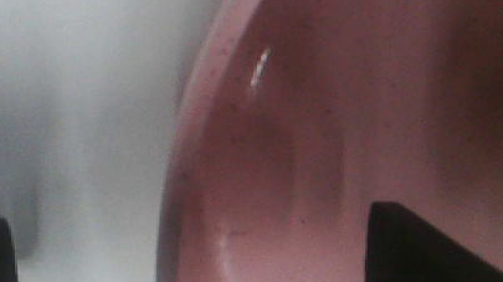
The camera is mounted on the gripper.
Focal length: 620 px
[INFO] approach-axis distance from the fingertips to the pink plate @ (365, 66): 1.6 centimetres
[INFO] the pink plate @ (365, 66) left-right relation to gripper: right
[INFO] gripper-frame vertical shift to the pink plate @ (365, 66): up 3.3 centimetres
